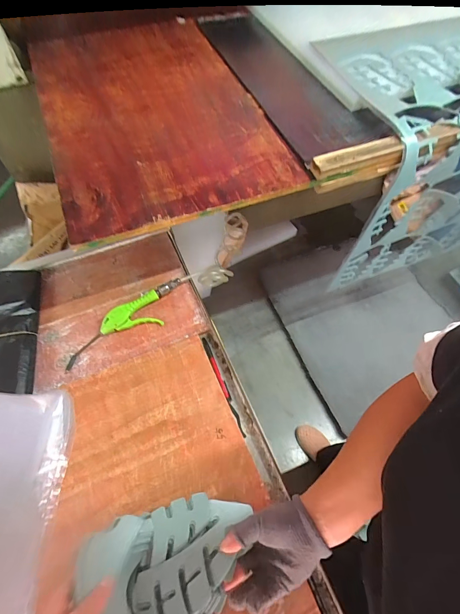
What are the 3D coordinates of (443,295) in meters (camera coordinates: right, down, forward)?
(1.106, -0.062, 1.625)

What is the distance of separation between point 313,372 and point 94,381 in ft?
3.014

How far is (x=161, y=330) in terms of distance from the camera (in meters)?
0.638

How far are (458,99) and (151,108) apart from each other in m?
0.621

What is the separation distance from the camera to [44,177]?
927mm

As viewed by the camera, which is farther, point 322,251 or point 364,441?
point 322,251

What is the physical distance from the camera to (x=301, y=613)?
0.427 m

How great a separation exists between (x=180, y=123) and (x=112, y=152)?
0.470ft

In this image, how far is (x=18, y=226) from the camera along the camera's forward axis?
1.584 m

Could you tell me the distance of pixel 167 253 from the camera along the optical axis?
0.737 meters

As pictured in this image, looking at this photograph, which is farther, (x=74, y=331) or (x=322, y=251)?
(x=322, y=251)

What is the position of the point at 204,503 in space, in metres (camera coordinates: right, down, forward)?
(-0.032, 0.245, 0.392)

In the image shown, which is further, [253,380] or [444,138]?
[253,380]

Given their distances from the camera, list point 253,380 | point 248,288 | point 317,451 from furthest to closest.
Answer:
point 248,288 > point 253,380 > point 317,451

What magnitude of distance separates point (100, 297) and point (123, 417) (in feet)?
0.867

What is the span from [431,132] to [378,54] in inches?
8.18

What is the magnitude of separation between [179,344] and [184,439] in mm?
177

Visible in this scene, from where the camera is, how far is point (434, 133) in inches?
23.05

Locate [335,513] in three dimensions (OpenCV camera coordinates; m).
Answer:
(0.116, 0.228, 0.346)

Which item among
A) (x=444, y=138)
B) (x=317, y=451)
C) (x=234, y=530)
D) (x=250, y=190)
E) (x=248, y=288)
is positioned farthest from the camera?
(x=248, y=288)

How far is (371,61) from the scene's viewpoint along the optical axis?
0.640 metres

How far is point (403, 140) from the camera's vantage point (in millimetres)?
571

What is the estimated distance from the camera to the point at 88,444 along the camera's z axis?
528mm
